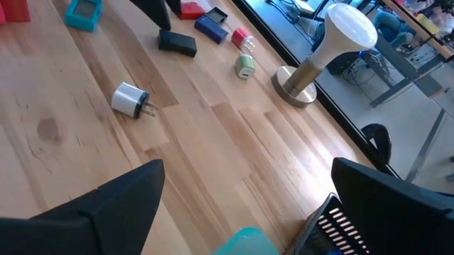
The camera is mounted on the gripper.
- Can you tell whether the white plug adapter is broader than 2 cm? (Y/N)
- Y.
